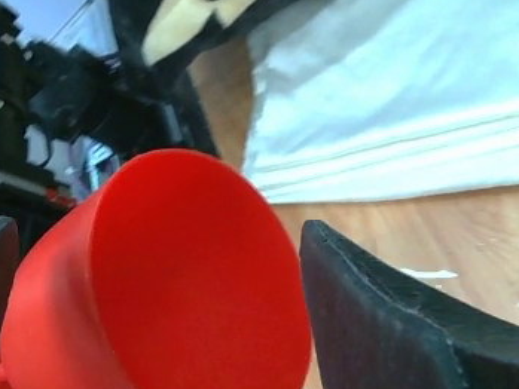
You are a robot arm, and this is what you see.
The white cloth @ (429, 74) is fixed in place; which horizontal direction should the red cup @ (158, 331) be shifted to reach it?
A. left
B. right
B. right
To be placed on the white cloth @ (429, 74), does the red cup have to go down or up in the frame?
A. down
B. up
B. up
